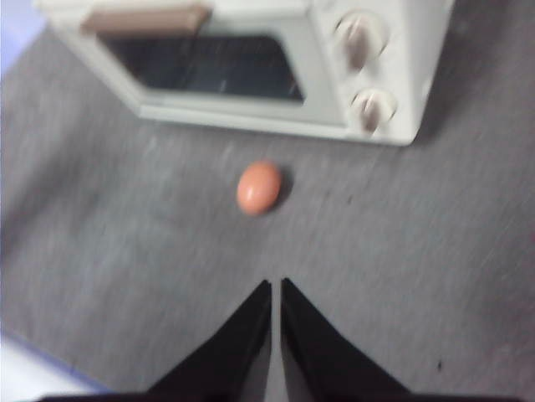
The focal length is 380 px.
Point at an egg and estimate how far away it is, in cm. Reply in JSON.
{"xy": [258, 187], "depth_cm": 37.7}
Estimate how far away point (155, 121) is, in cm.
53.3
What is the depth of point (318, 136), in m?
0.399
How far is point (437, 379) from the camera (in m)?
0.281
